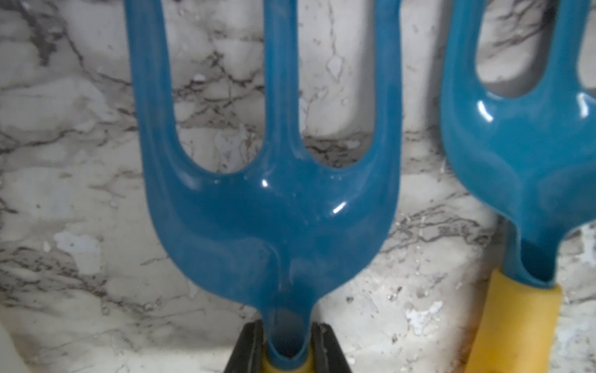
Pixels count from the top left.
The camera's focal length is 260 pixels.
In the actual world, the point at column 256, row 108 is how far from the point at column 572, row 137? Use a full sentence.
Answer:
Measured in 3D, the distance from the point at column 256, row 108 to the point at column 572, row 137 is 9.3 centimetres.
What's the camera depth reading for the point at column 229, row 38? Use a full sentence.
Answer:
The point at column 229, row 38 is at a depth of 7.3 centimetres.
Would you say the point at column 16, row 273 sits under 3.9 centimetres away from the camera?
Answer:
No
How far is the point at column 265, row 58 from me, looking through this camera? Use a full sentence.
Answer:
From the lens, the point at column 265, row 58 is about 7.5 centimetres away.
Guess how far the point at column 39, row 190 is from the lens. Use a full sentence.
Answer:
The point at column 39, row 190 appears at a camera distance of 7.7 centimetres.
